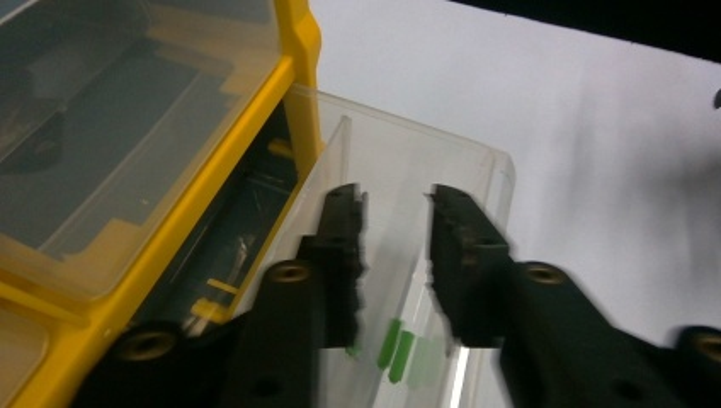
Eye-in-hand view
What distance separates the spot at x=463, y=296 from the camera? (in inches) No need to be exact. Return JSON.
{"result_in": 3}
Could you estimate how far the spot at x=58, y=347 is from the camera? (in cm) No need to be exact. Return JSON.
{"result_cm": 9}
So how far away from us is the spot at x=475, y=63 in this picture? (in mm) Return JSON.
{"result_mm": 345}
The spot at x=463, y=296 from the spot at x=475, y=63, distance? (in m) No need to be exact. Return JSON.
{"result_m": 0.32}
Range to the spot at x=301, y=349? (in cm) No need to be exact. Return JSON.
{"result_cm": 6}
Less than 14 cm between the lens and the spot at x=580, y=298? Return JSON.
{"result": true}
